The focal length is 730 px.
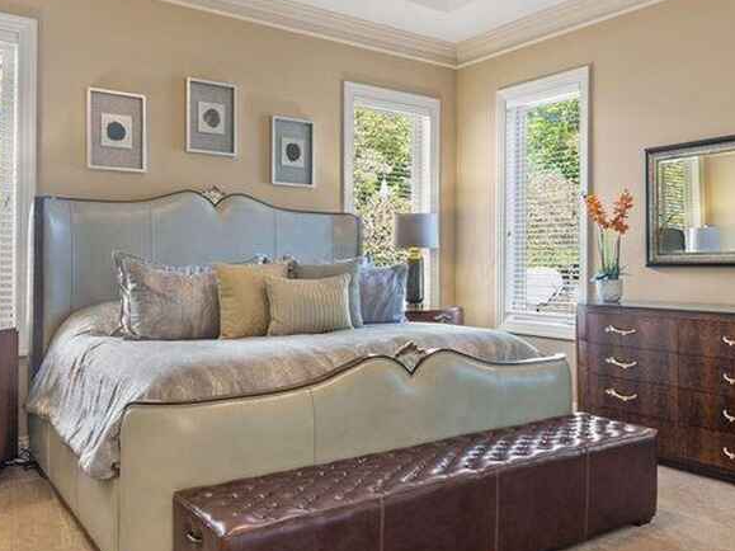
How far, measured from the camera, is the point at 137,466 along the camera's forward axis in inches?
90.7

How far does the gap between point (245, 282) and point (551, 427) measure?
1625mm

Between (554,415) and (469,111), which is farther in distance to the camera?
(469,111)

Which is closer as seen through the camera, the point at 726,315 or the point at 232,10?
the point at 726,315

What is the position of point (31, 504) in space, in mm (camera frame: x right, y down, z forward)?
(-1492, 1024, 3415)

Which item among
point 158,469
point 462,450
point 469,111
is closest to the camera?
point 158,469

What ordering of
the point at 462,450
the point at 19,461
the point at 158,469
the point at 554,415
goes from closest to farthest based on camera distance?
1. the point at 158,469
2. the point at 462,450
3. the point at 554,415
4. the point at 19,461

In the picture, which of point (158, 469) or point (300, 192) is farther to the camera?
point (300, 192)

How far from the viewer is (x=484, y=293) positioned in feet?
18.6

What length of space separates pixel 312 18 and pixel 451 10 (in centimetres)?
97

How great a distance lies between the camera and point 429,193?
19.2 ft

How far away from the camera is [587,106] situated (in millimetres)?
4798

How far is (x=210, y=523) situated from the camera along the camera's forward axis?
2035mm

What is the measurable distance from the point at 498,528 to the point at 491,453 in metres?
0.27

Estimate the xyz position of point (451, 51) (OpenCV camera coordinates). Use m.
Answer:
(0.70, -1.83, 5.88)

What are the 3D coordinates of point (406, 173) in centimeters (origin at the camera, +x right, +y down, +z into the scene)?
(33, -82, 578)

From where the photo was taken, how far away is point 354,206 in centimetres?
541

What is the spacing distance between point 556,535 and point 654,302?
6.75ft

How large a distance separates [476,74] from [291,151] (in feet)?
5.75

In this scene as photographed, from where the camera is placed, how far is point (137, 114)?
4490 millimetres

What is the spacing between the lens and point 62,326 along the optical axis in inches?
157

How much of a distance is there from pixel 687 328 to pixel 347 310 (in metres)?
1.74

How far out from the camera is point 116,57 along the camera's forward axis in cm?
444
